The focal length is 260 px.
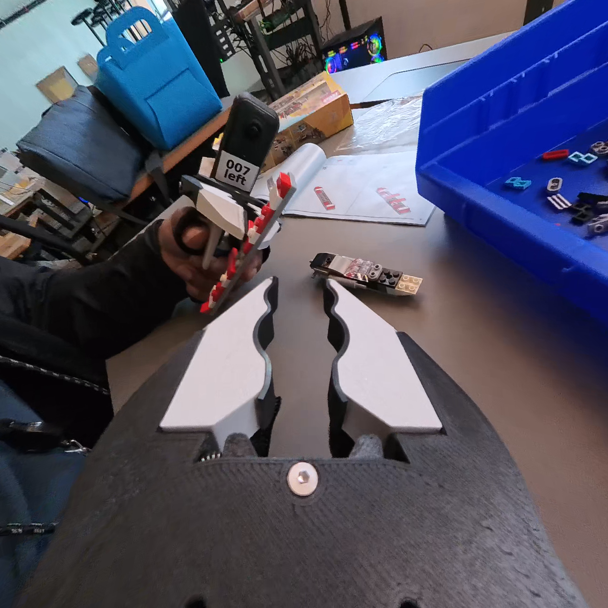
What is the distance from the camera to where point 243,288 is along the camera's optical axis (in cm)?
31.1

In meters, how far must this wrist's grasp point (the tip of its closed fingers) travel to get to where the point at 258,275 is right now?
0.171

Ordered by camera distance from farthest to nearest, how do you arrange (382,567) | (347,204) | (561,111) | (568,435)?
(347,204)
(561,111)
(568,435)
(382,567)

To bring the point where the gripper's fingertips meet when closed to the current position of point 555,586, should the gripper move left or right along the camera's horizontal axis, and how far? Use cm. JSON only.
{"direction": "right", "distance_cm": 4.3}

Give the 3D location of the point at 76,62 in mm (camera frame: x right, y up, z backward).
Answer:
(-3836, 4071, -4301)

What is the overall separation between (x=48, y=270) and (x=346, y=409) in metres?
0.480

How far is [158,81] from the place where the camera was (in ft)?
2.810

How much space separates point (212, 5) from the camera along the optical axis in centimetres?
178.5

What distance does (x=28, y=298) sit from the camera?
0.318 meters

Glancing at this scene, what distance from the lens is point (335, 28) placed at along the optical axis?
7.861 ft

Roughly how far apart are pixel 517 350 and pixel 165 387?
19.5cm

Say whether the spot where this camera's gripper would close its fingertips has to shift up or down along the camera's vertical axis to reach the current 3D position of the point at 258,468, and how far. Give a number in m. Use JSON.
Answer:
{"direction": "down", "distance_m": 0.048}

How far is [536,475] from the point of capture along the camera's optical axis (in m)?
0.127

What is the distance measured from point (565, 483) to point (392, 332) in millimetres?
122

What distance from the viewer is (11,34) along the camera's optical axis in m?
3.838

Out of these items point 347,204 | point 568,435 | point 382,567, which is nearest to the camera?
point 382,567

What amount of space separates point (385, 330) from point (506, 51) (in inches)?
8.95

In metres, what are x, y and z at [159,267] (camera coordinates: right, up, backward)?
(-0.170, 0.043, -0.299)

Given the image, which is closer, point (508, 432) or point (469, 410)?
point (469, 410)

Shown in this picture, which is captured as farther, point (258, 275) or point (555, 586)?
point (258, 275)

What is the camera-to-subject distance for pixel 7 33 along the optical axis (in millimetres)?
3812

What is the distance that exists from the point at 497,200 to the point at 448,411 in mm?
163

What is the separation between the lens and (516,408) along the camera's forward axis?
14.5 cm

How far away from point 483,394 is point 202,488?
0.168 metres

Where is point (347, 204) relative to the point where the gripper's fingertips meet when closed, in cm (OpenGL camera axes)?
(5.6, 10.8, -16.4)

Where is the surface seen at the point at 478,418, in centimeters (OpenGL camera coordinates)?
(4.6, -3.0, -6.7)

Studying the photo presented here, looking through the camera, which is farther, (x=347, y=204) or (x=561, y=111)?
(x=347, y=204)
